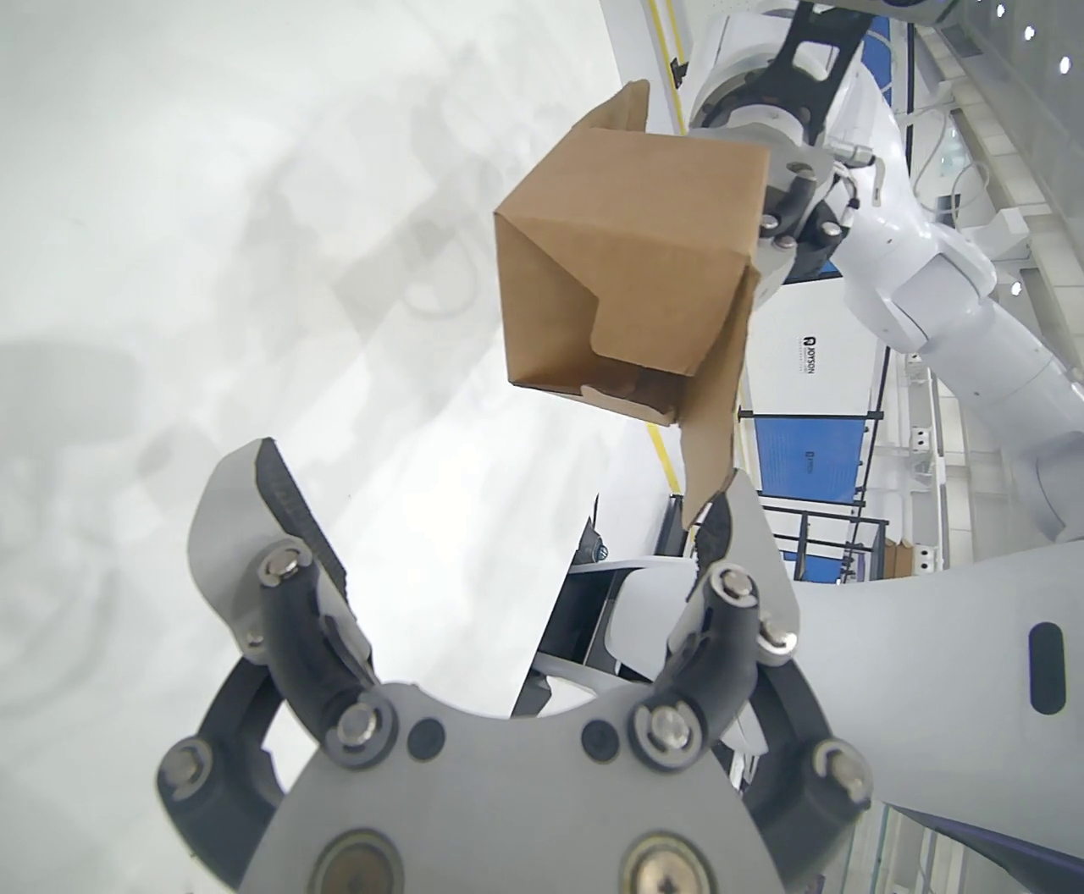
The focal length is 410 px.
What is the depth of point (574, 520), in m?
0.477
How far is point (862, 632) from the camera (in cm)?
38.8
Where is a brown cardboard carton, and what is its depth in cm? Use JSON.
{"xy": [627, 243], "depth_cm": 11.5}
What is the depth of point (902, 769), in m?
0.310
